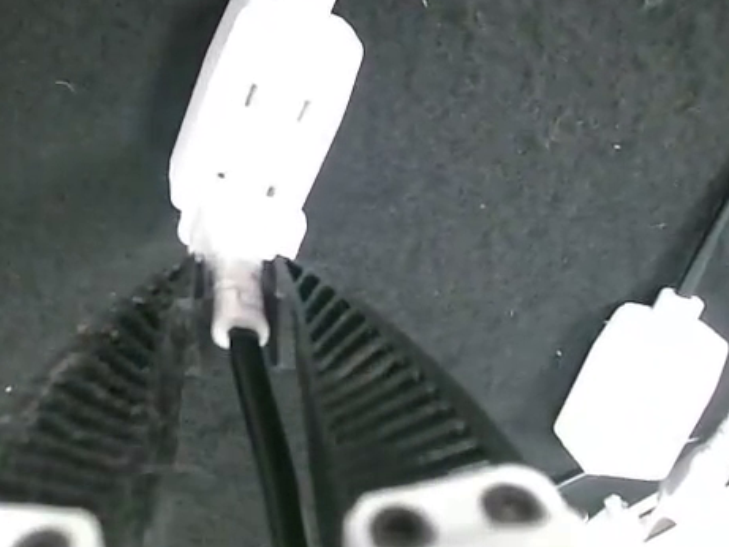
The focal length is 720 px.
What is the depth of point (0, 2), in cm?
15.1
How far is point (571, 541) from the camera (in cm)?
7.2
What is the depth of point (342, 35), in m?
0.146
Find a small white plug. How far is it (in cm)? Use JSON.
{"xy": [645, 384], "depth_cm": 19.7}
